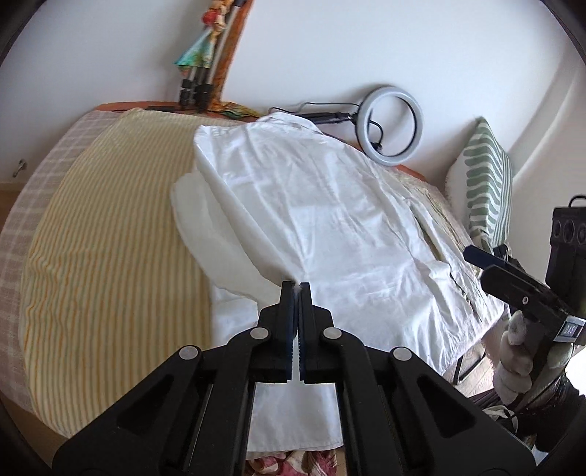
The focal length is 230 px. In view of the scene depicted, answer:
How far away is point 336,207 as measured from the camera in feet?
1.179

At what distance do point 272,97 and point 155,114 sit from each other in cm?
29.1

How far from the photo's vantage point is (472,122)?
630 millimetres

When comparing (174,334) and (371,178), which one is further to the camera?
(371,178)

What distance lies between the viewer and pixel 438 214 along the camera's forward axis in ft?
1.933

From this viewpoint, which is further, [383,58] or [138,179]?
[383,58]

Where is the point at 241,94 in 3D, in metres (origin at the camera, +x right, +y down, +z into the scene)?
(-0.132, -0.338, 0.473)

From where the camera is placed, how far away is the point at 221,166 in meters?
0.308

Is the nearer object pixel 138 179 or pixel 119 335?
pixel 119 335

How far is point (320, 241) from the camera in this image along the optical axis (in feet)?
0.977

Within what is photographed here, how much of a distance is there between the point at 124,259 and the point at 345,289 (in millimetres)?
254

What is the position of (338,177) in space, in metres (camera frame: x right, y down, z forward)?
(0.089, -0.107, 0.439)

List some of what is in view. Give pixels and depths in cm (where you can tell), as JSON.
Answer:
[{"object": "striped bed cover", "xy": [110, 256], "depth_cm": 17.6}, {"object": "green-striped pillow", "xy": [486, 183]}]

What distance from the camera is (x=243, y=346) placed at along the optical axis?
0.070 meters

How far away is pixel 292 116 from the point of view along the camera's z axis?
0.486m

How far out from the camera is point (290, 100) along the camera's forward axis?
516 millimetres

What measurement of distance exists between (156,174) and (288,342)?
0.298m

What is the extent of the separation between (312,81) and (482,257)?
534 mm
